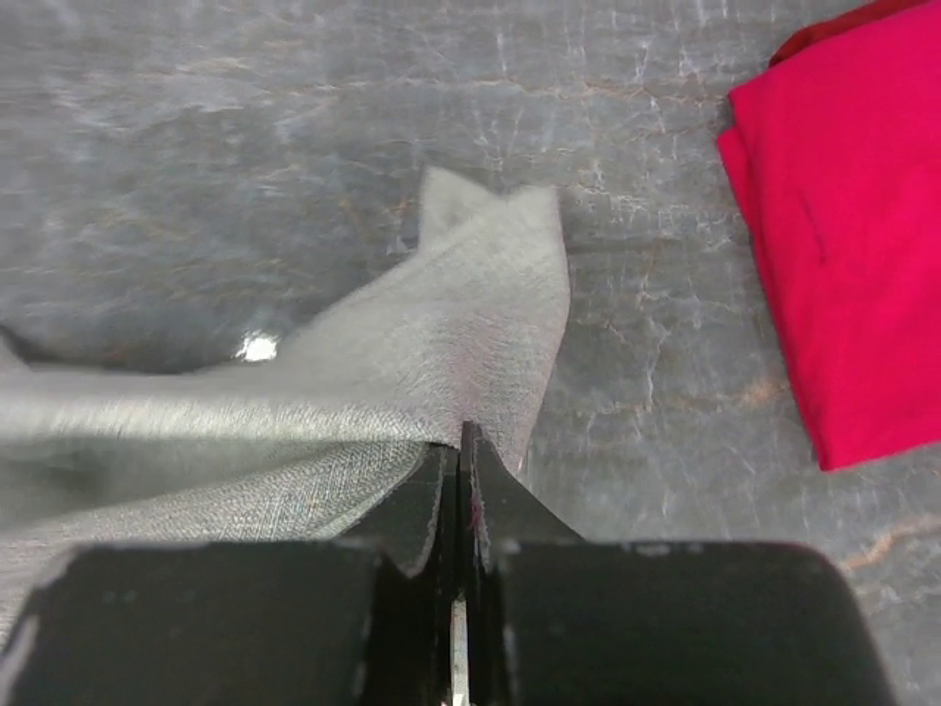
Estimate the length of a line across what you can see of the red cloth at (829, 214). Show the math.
Physical span ≈ 21.8 cm
Endpoints: (829, 40), (829, 468)
Apparent span = 468 − 40 = 428 px
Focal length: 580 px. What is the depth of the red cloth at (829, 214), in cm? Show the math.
Depth = focal length × physical span / apparent span = 580 × 21.8 / 428 = 29.5 cm
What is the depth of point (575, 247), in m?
0.311
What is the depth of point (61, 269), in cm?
30.1
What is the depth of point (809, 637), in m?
0.031
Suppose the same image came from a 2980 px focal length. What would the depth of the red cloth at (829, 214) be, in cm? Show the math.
Depth = focal length × physical span / apparent span = 2980 × 21.8 / 428 = 151.8 cm
